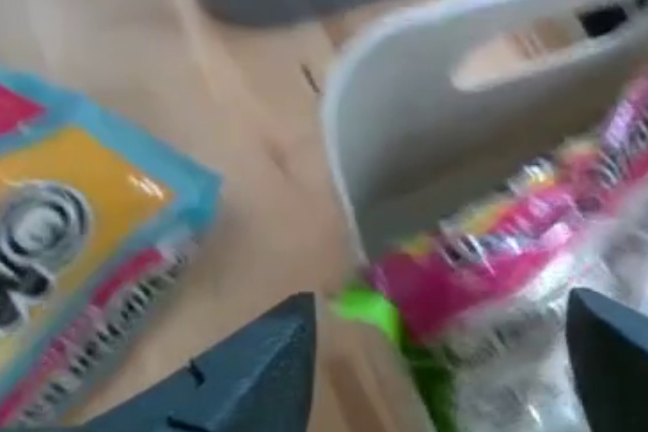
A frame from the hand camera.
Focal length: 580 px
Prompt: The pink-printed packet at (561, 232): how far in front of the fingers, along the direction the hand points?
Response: 0.012 m

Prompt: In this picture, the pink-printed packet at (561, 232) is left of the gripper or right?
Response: right

